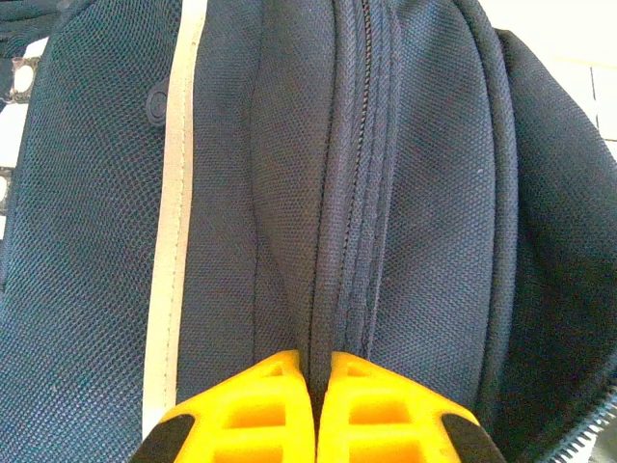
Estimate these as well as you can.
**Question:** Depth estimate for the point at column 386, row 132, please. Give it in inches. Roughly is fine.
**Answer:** Roughly 4 in.

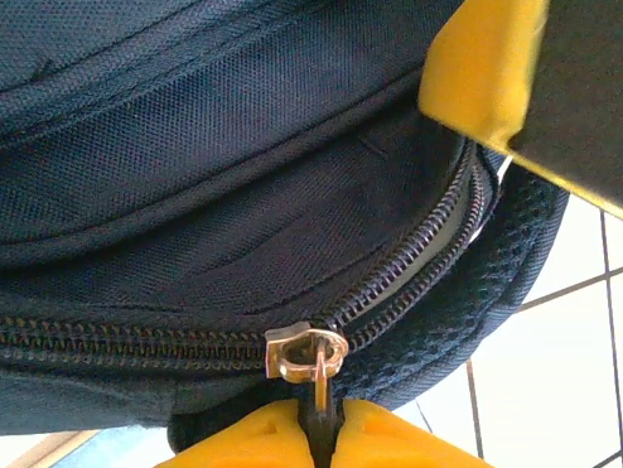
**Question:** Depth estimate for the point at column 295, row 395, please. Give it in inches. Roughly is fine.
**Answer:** Roughly 4 in.

